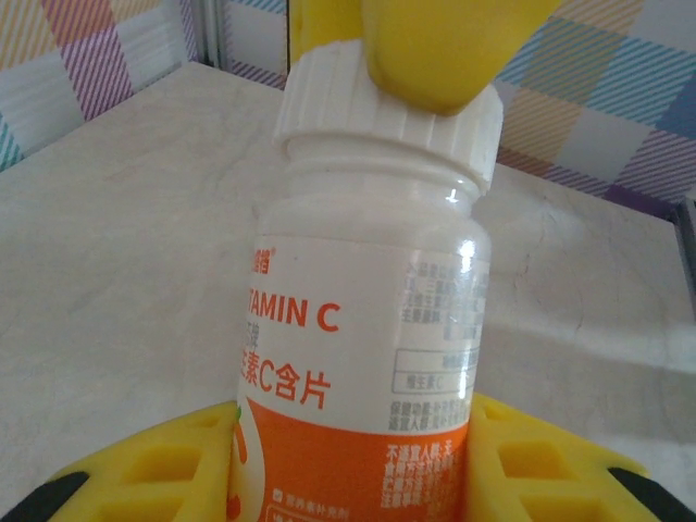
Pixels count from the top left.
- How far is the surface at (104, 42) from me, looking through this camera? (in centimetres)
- 51.1 centimetres.
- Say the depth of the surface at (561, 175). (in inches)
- 24.3 inches.
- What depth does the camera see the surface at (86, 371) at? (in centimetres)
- 30.8 centimetres.
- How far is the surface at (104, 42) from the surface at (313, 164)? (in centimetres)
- 58.2 centimetres.
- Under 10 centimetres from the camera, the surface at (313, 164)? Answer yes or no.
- Yes.
